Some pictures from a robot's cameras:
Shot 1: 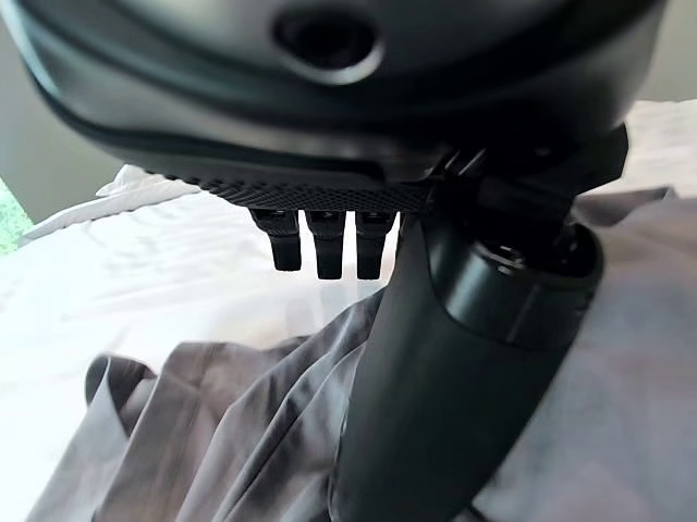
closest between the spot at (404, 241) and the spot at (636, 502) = spot at (636, 502)
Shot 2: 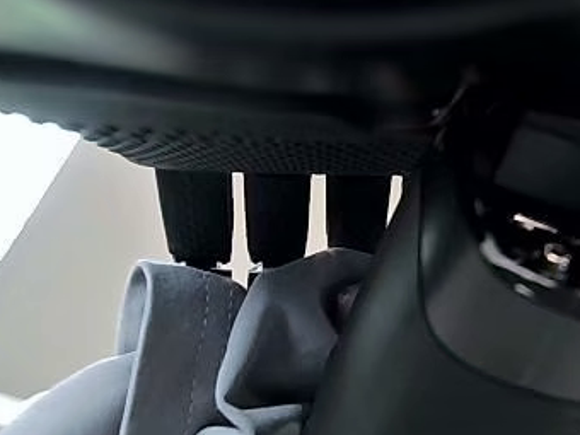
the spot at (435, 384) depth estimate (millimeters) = 66
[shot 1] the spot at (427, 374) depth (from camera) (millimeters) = 72
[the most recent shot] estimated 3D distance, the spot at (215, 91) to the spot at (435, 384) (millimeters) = 47
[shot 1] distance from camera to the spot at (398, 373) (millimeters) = 82
